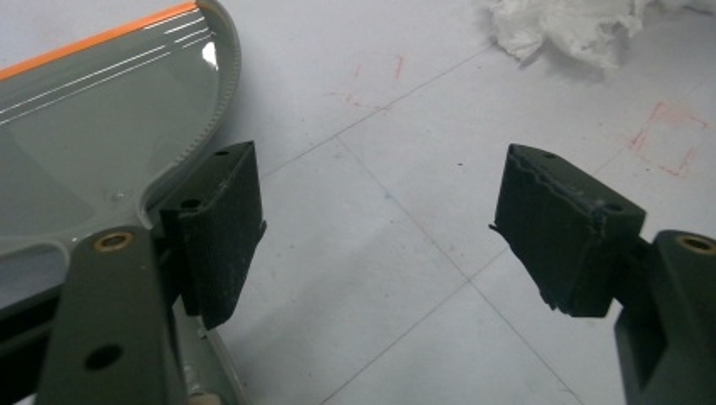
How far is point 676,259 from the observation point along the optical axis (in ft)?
0.221

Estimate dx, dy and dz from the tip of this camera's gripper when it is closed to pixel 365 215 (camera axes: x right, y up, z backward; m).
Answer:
(-0.001, -0.010, -0.055)

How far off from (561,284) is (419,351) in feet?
0.222

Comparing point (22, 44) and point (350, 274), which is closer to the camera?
point (350, 274)

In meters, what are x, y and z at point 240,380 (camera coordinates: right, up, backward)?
(-0.042, -0.063, -0.130)

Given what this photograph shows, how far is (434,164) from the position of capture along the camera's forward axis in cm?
17.6

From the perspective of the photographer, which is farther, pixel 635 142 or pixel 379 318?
pixel 635 142

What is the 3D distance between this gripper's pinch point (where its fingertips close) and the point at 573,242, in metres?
0.052

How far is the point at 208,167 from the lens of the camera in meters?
0.093

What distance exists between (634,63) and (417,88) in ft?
0.422

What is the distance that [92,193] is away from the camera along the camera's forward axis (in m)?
0.166

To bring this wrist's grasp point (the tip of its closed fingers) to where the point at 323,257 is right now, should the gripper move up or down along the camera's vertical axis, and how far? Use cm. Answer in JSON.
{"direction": "down", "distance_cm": 2.7}

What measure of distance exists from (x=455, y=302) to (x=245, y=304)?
8.2 centimetres

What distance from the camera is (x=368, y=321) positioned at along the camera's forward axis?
0.141 m

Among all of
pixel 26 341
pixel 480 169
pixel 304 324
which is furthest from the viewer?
pixel 480 169

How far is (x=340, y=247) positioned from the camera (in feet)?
0.511

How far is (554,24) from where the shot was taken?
227 mm

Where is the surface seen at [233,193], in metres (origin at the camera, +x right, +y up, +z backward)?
(-0.030, 0.002, -0.090)

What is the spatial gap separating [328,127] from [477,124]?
0.251ft

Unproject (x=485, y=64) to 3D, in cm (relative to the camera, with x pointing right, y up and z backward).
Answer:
(7.3, 7.9, -20.9)

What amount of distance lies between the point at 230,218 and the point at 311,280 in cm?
6.8

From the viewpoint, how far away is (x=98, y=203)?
0.163 metres

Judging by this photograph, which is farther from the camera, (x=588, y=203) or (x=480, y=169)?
(x=480, y=169)

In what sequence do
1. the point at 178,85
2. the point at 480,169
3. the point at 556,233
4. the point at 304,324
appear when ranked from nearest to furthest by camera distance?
the point at 556,233, the point at 304,324, the point at 480,169, the point at 178,85

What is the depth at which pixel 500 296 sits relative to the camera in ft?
0.479

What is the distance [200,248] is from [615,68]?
0.240 meters

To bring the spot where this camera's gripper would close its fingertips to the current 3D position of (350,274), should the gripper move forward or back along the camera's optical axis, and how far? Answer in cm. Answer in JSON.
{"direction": "forward", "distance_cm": 4.2}
